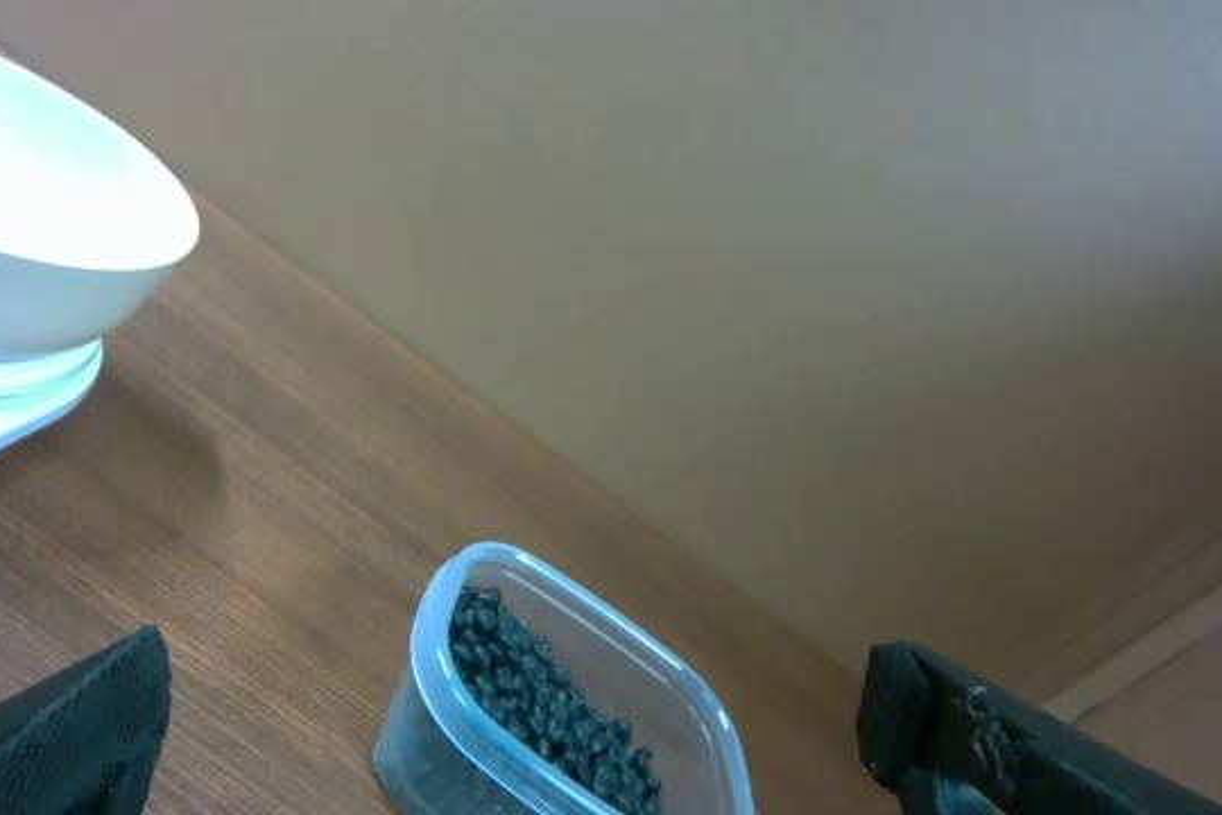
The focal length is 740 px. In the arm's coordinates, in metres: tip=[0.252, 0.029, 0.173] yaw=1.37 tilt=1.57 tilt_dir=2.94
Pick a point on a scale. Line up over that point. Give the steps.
Scale: at (3, 218)
Spot straight below the gripper: below the picture
Error right in the picture ≈ -0.203 m
Error up in the picture ≈ 0.271 m
Picture right, in the arm's axes = (cos(yaw), sin(yaw)) = (cos(1.37), sin(1.37)) = (0.199, 0.980)
Picture up, in the arm's axes = (-sin(yaw), cos(yaw)) = (-0.980, 0.199)
Move = error right · picture right + error up · picture up = -0.203 · (0.199, 0.980) + 0.271 · (-0.980, 0.199) = (-0.306, -0.145) m
Target = tip + move = (0.252, 0.029) + (-0.306, -0.145) = (-0.054, -0.116) m
Distance to move = √((-0.306)² + (-0.145)²) = 0.339 m
Lined up already (within 0.02 m)? 0.339 ≥ 0.02, so no
